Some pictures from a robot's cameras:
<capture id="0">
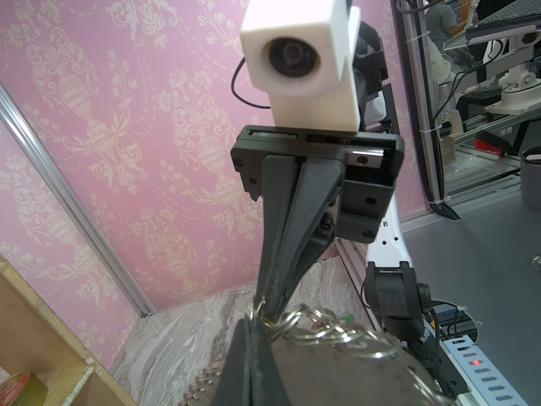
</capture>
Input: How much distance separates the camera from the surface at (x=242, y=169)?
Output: 15.9 cm
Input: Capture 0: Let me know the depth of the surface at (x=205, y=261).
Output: 76.8 cm
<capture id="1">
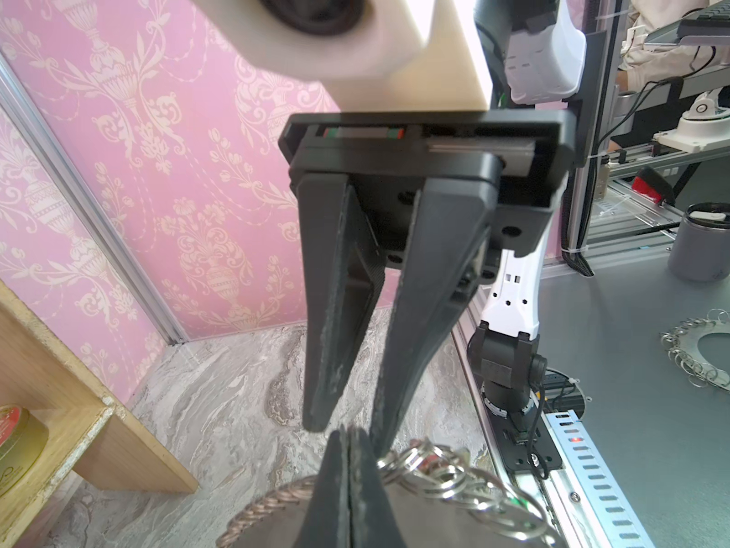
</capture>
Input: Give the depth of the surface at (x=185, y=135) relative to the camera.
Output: 58.3 cm
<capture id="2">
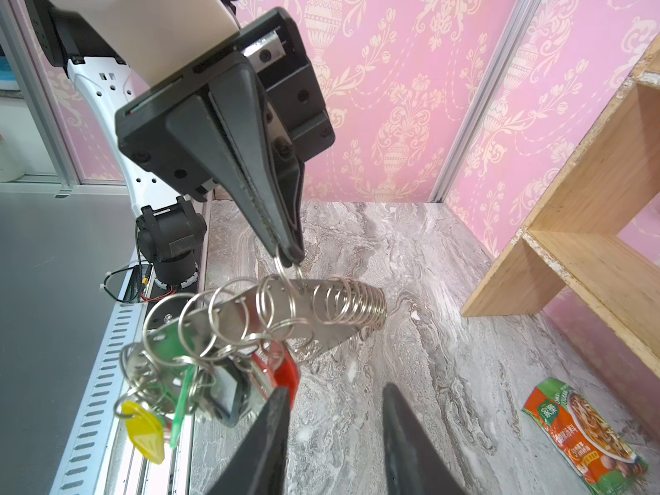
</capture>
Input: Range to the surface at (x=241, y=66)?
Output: 12.2 cm
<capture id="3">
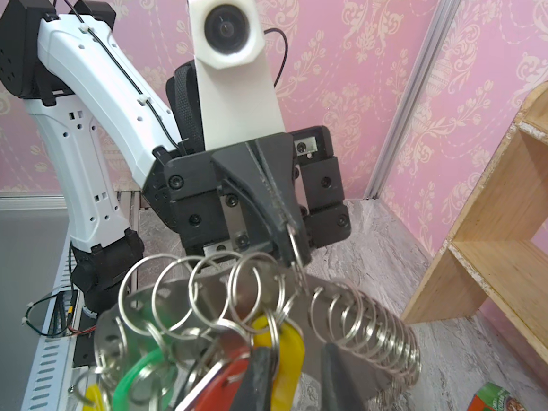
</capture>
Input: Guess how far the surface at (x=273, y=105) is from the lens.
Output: 18.2 cm
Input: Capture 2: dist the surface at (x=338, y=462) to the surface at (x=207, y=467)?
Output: 15.7 cm
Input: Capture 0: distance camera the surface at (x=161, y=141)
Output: 61.9 cm
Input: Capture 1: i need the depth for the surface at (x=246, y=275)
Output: 75.4 cm
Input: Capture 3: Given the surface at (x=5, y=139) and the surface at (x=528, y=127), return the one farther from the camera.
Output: The surface at (x=5, y=139)
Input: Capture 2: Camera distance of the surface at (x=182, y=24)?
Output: 12.0 cm
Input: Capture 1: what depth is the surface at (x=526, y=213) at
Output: 11.6 cm
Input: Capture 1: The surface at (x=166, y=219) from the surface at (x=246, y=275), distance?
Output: 21.1 cm
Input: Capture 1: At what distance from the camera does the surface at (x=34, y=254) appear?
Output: 54.0 cm
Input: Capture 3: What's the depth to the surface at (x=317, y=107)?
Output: 84.0 cm
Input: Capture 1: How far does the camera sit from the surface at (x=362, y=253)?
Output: 12.3 cm
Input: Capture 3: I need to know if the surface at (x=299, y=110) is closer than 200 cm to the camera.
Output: Yes
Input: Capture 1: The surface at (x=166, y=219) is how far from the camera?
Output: 67.2 cm
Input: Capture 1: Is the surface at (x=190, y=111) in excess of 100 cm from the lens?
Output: No
